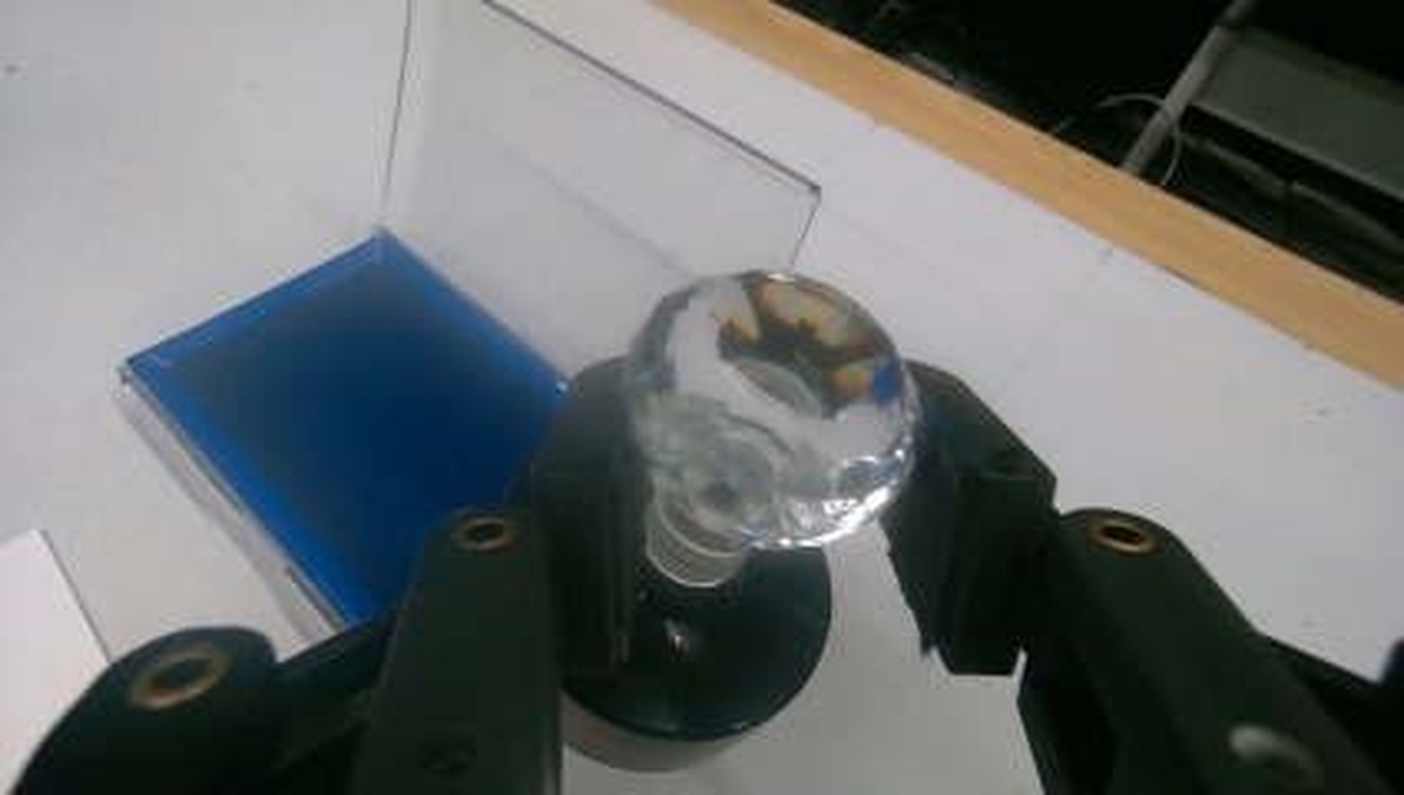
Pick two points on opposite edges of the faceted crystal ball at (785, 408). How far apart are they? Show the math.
Actual size ≈ 3.3 cm
Opposite edges: (637, 432), (911, 388)
Apparent size = √((911 − 637)² + (432 − 388)²) = 278 px
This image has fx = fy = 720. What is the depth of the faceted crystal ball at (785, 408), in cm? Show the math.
Distance = focal length × actual size / apparent size = 720 × 3.3 / 278 = 8.5 cm
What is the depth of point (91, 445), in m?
0.199
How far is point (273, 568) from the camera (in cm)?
18.3
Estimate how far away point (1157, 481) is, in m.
0.230
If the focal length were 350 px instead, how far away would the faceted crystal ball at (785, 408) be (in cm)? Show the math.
Distance = focal length × actual size / apparent size = 350 × 3.3 / 278 = 4.2 cm
